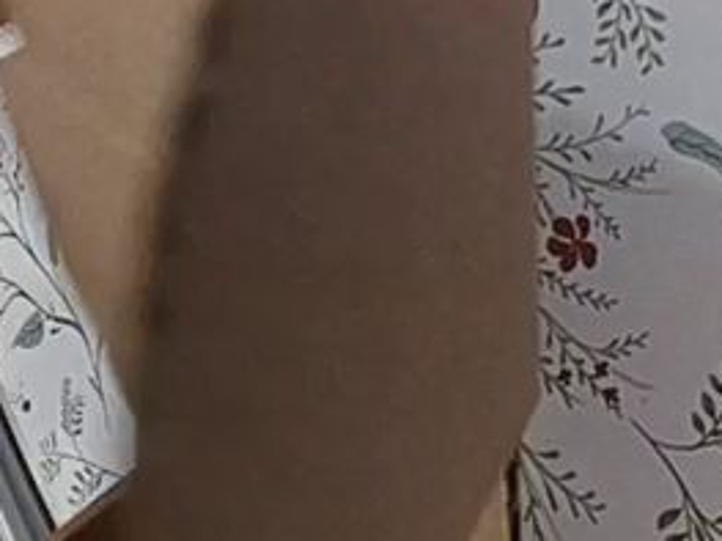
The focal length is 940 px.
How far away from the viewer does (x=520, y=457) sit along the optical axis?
0.23m

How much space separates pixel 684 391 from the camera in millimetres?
198

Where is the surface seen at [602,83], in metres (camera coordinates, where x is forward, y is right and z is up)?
(0.216, 0.057, 0.045)

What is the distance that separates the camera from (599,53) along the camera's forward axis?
217 millimetres

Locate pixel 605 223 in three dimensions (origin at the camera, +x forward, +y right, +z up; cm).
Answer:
(21.4, 5.7, 1.1)

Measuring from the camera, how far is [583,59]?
219 mm

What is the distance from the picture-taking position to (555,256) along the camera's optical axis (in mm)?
223

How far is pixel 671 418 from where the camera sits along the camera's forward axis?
20.0 cm

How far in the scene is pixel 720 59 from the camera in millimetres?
196

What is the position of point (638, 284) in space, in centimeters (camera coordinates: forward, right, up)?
(20.8, 6.3, -0.3)

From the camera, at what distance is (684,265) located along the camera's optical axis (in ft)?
0.66

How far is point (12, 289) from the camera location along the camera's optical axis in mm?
414
